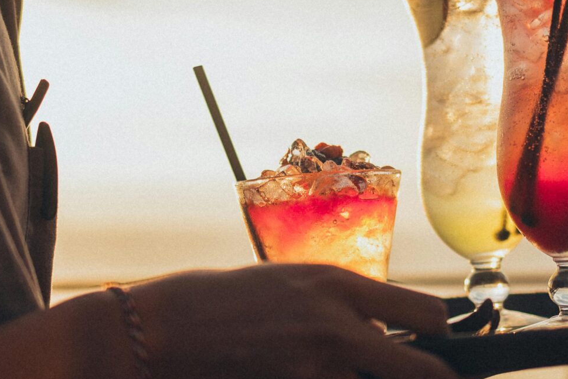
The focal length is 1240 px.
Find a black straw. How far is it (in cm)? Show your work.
Location: (219, 124)
Opposite edges: (195, 66), (241, 179)
Apparent size = sqrt((241 - 195)^2 + (179 - 66)^2) = 122 px
True size: about 7.6 cm
Depth = focal length * true size / apparent size = 1240 * 7.6 / 122 = 77.2 cm
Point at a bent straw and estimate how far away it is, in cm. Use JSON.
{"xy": [560, 39], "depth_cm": 67.2}
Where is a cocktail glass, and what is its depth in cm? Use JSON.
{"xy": [564, 115], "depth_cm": 68.3}
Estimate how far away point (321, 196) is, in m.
0.705
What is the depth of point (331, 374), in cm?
43.7
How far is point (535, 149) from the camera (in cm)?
68.2
